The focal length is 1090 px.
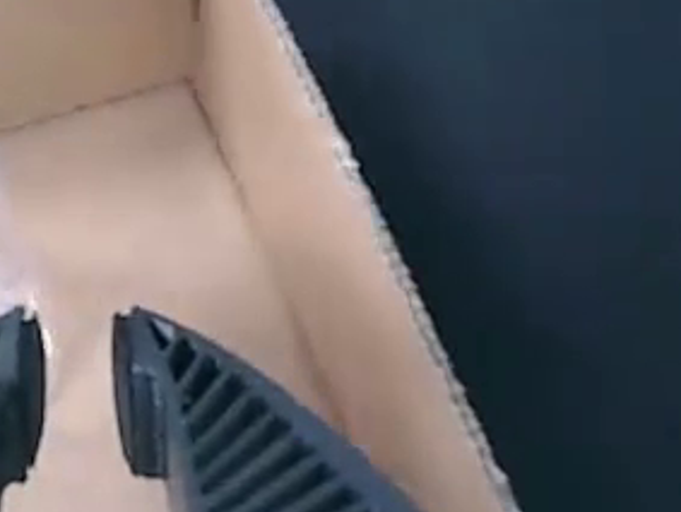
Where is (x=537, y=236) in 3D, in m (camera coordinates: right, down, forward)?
(0.033, -0.003, 0.195)

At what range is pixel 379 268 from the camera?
0.14m

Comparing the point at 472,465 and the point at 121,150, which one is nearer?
the point at 472,465

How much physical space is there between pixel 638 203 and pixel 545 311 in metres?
0.03

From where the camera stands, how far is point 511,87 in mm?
205

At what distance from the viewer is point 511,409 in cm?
18.4

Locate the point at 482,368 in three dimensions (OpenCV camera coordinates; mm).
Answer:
(23, 18, 186)

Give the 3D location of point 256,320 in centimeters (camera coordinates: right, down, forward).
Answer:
(-1.4, 1.1, 18.9)

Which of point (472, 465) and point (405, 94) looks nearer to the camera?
point (472, 465)

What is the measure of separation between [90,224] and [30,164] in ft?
0.05

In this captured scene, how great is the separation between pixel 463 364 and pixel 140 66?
2.98 inches

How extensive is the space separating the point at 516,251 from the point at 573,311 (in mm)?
13

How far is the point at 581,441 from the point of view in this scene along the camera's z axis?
184 millimetres

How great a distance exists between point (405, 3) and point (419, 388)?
0.09 metres

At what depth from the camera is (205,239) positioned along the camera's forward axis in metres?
0.19

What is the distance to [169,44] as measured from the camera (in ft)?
0.62

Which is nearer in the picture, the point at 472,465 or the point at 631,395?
the point at 472,465

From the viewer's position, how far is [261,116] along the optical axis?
0.17 meters

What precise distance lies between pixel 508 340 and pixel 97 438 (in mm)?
70

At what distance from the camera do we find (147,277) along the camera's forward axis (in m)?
0.19

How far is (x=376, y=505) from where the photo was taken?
0.327 ft
